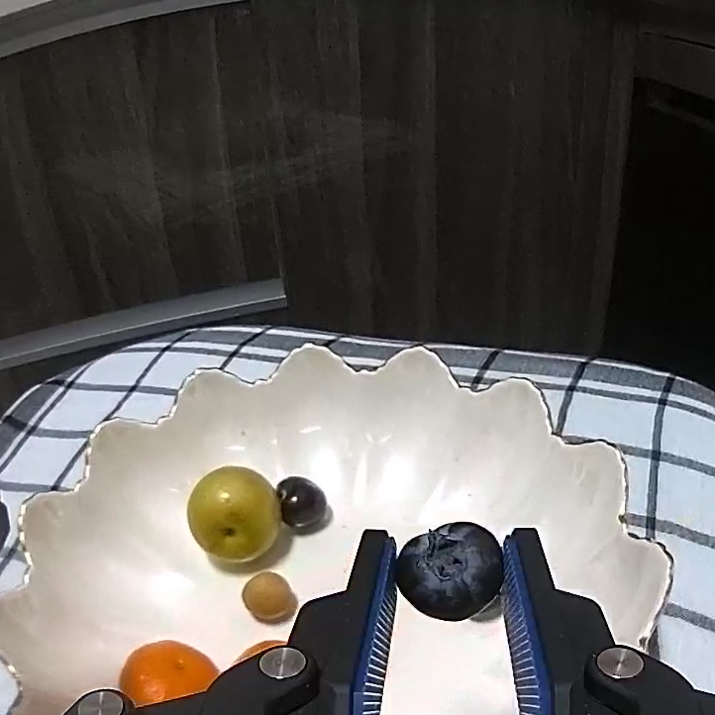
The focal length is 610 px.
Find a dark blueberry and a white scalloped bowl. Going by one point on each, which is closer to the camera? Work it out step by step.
Dark blueberry: pixel (449, 570), depth: about 11.2 cm
White scalloped bowl: pixel (141, 453), depth: about 29.7 cm
Compare the depths: 11.2 < 29.7
Closer: dark blueberry
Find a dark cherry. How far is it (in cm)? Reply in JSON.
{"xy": [301, 501], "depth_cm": 30.5}
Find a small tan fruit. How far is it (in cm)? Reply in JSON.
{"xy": [269, 595], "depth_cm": 26.1}
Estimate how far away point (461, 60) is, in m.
0.580
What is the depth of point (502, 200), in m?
0.695
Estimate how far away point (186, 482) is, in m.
0.310
